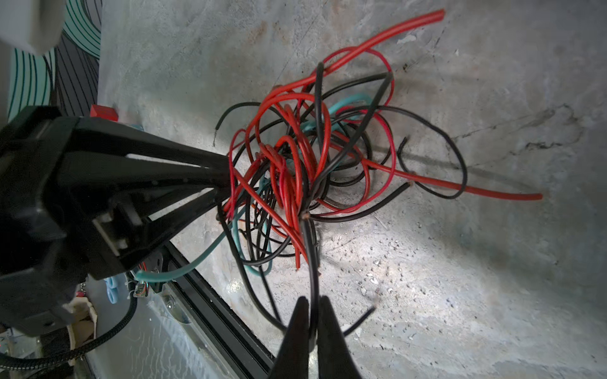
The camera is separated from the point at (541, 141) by 4 inches.
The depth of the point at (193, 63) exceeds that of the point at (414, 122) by 5 inches.
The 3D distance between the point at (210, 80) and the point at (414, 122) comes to 9 inches.
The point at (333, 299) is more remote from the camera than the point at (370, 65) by 1 inch.
